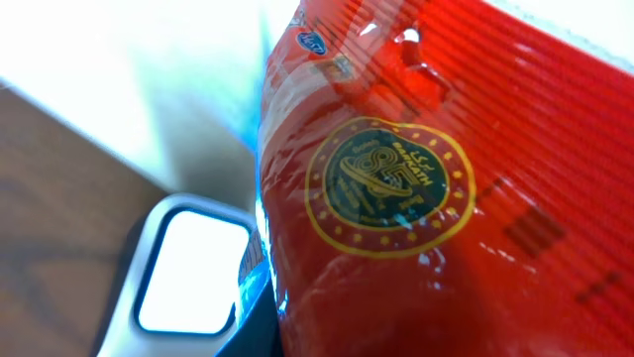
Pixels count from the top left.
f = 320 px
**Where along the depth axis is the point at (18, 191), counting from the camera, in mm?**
I'd estimate 232 mm.

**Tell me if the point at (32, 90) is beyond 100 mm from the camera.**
yes

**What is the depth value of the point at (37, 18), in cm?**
It's roughly 28.9 cm from the lens.

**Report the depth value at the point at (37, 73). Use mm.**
Roughly 270 mm.

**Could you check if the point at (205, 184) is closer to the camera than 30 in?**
yes

